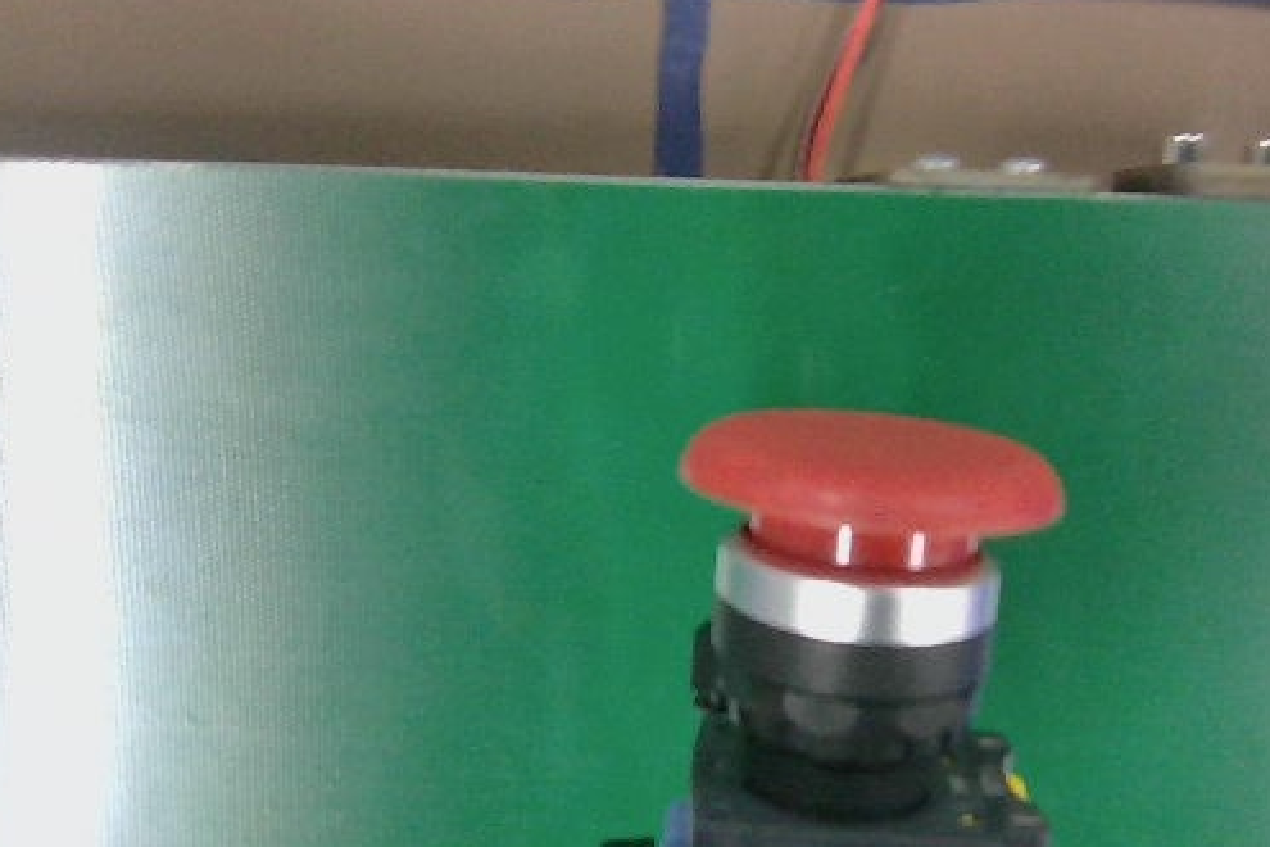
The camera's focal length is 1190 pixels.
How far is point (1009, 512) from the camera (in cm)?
12.8
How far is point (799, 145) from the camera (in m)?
0.25
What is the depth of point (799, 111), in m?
0.25
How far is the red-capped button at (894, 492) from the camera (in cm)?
13.4
